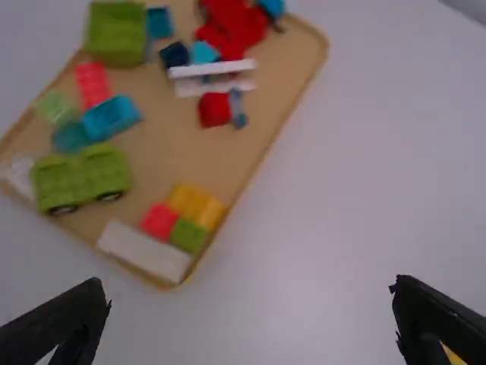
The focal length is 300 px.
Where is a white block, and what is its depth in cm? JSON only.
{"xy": [144, 251], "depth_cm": 31.6}
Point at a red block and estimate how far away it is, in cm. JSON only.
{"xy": [159, 222], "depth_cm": 31.4}
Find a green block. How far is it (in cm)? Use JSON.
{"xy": [188, 236], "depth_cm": 31.3}
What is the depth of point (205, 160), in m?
0.356
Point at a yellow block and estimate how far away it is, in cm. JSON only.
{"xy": [198, 206], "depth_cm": 32.6}
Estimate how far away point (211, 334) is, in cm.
31.7
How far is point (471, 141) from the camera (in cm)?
39.4
